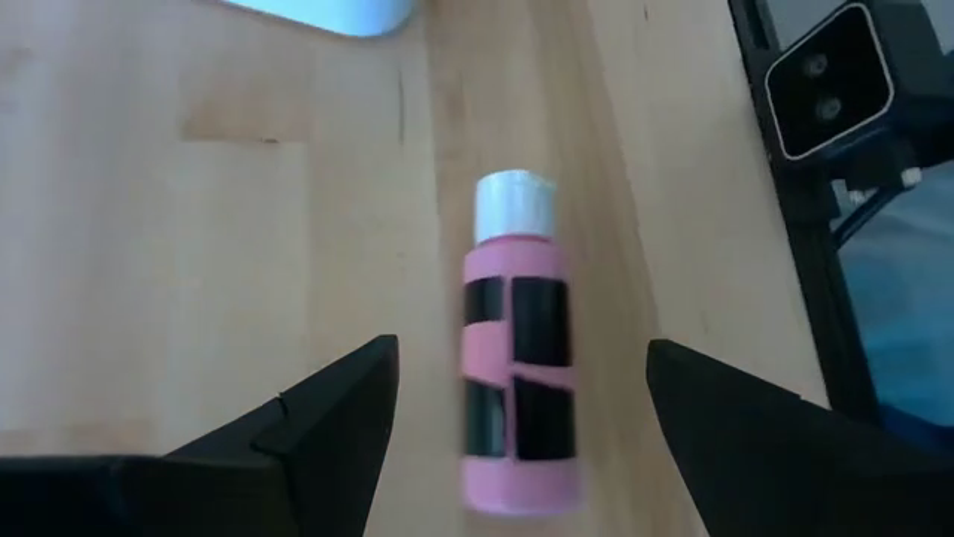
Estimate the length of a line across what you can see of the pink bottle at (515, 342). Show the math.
Real size ≈ 3.2 cm
Opposite edges: (462, 342), (570, 342)
Size in the image = 570 - 462 = 108 px
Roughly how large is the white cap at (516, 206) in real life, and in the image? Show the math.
Real size ≈ 2.5 cm
Opposite edges: (476, 206), (553, 206)
Size in the image = 553 - 476 = 77 px
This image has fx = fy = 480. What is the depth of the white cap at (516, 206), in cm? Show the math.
Depth = focal length * real size / size in the image = 480 * 2.5 / 77 = 15.6 cm
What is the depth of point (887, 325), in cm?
19.1
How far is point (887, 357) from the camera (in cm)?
18.8
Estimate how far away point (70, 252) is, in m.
0.153
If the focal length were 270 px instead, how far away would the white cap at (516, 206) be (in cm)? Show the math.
Depth = focal length * real size / size in the image = 270 * 2.5 / 77 = 8.8 cm
